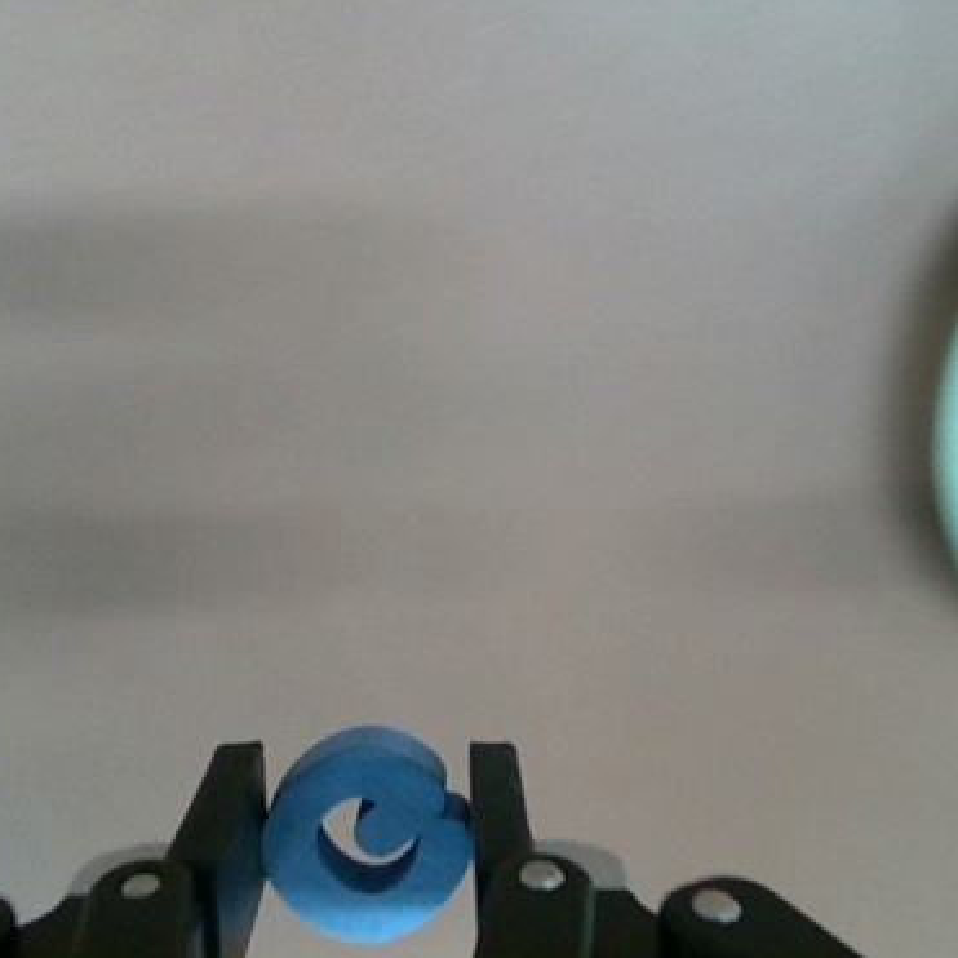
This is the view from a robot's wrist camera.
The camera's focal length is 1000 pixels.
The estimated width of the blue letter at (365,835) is 1.2 in.
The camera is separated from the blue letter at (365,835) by 5.9 in.
